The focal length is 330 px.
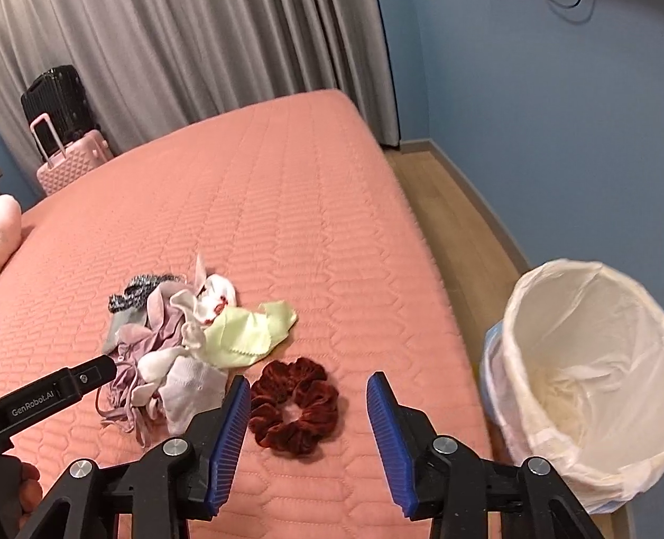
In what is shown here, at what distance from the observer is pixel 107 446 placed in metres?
0.241

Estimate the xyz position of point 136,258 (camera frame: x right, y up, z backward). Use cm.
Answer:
(-32.7, 2.7, -48.1)

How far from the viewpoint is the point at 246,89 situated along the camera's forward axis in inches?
56.19

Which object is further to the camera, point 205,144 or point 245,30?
point 245,30

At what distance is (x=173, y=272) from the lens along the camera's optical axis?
426 mm

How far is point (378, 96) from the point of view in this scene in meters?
1.509

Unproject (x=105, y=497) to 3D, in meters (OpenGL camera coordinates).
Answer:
(-0.056, -0.056, -0.052)

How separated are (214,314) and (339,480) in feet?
0.689

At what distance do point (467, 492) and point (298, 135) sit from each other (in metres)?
0.776

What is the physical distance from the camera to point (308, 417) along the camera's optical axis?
0.226 m

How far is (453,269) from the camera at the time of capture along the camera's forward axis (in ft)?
3.354

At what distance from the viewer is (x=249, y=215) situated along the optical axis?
19.43 inches

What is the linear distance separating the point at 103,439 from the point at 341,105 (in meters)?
0.957

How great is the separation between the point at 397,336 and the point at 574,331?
25.9 cm

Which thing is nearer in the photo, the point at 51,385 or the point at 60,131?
the point at 51,385

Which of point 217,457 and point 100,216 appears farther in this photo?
point 100,216

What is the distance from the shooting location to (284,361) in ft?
0.951
